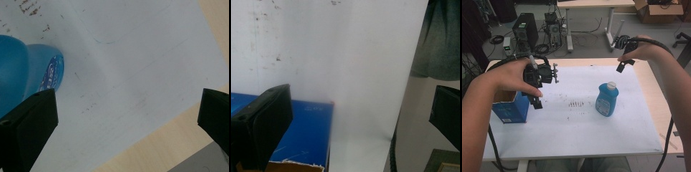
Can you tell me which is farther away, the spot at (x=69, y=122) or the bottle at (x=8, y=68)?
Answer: The spot at (x=69, y=122).
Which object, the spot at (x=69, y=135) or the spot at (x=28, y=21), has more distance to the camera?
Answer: The spot at (x=69, y=135).
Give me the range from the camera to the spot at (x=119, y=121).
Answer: 31.5 centimeters.
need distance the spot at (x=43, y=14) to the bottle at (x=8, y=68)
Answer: 18.1 centimeters.
